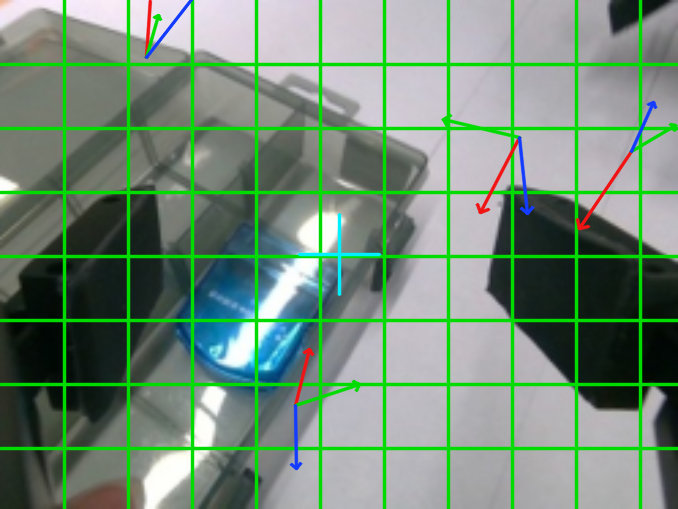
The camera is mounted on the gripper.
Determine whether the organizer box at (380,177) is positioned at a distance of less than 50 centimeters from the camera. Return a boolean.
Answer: true
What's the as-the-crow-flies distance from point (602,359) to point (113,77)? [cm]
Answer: ~28.9 centimeters
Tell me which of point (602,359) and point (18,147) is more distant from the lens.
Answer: point (18,147)
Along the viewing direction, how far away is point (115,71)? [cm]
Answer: ~27.1 centimeters
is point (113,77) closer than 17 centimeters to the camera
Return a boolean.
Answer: false
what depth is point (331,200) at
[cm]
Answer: ~23.9 centimeters
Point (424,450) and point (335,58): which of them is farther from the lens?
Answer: point (335,58)
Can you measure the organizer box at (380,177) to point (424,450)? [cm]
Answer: ~12.3 centimeters
